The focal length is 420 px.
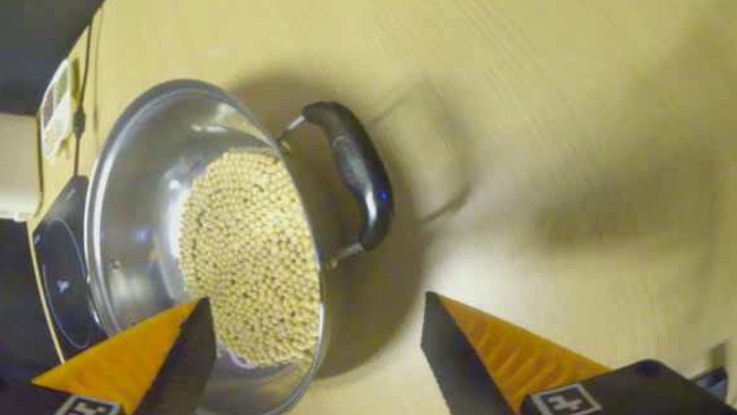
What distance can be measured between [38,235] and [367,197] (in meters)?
0.597

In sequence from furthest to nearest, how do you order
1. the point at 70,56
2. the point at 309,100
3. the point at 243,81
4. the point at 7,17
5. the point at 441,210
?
the point at 70,56, the point at 7,17, the point at 243,81, the point at 309,100, the point at 441,210

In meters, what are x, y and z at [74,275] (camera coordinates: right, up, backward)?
(-0.349, -0.112, -0.403)

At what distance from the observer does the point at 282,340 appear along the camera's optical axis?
291 millimetres

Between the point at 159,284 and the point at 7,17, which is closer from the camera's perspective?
the point at 159,284

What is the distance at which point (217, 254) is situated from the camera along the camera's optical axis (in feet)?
1.056

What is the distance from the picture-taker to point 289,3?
28.4 centimetres

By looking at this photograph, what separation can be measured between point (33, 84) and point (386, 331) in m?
0.799

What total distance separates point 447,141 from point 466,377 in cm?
15.5

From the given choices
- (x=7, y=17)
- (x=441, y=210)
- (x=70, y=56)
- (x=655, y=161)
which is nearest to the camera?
(x=655, y=161)

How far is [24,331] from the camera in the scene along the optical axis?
70.7 cm

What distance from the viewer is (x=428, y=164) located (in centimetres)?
23.5

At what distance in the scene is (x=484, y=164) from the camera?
21.8cm

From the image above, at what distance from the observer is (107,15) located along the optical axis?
47.0cm

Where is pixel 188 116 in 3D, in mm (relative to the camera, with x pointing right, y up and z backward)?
(-132, 73, -273)

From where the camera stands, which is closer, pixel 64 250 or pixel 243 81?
pixel 243 81

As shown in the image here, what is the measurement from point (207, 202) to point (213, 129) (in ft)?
0.243

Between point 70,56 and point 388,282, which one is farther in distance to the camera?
point 70,56

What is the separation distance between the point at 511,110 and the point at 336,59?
0.128 meters

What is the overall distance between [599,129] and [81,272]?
0.512 m

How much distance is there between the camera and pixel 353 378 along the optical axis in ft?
0.884

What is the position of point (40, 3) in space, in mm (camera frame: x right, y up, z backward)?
(-512, 344, -409)

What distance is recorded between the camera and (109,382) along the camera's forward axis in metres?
0.085
